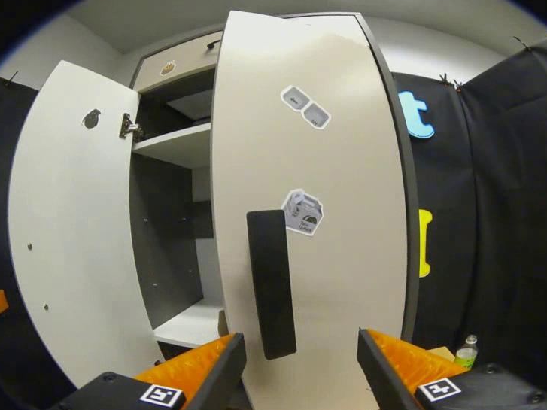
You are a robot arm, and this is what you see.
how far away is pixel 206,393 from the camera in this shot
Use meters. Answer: About 0.065 m from the camera.
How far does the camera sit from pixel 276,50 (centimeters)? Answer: Depth: 31.3 cm.
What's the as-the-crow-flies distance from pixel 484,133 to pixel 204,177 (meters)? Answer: 1.243 m or so.
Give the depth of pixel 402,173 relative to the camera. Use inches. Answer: It's roughly 12.2 in from the lens.
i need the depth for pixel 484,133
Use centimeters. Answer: Maybe 77.4 cm.
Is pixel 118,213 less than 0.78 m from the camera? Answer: Yep.
